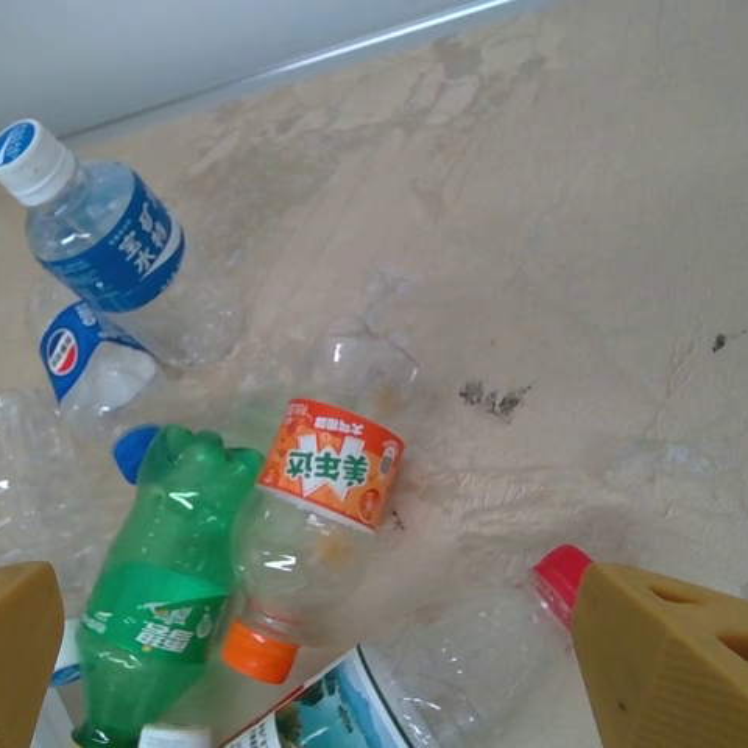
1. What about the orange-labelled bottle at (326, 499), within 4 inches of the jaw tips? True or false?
false
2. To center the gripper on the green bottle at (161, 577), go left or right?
left
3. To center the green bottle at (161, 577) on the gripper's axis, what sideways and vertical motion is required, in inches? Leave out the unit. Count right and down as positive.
[-2.7, 5.1]
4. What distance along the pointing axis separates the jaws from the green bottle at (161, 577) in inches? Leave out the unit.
5.1
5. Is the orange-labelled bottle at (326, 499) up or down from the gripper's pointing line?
down
